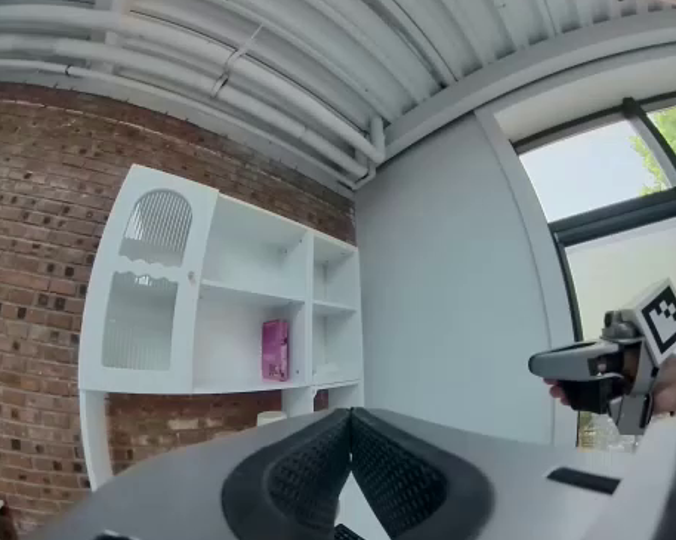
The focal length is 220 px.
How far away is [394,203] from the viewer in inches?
58.68

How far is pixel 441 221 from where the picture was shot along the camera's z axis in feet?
3.895

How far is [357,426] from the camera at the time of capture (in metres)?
0.088

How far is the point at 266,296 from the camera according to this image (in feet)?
2.604

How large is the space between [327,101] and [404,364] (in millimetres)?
1728

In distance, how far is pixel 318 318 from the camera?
1.173 m

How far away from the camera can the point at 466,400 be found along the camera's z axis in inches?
31.86

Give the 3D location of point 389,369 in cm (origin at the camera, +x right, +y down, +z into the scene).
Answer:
(29.2, 55.6, 115.2)

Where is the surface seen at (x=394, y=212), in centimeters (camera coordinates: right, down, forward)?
(36.9, -39.2, 146.6)

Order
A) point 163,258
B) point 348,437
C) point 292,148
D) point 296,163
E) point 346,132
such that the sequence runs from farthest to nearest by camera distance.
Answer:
point 296,163
point 292,148
point 346,132
point 163,258
point 348,437

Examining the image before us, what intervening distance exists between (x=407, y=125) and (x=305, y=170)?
0.755 meters

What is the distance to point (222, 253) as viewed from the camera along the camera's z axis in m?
0.921

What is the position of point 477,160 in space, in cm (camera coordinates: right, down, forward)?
(77.8, -65.6, 111.6)

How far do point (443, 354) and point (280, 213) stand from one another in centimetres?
116.0

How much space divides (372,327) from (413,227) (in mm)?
670

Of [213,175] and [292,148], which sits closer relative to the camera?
[213,175]

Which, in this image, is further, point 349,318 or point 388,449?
point 349,318

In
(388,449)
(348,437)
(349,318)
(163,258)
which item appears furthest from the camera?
(349,318)

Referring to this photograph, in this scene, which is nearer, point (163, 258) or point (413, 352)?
point (163, 258)

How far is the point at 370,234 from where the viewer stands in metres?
1.573

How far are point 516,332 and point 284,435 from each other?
3.476ft

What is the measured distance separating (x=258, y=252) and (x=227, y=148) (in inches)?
26.33

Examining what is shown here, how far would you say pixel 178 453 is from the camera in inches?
2.13
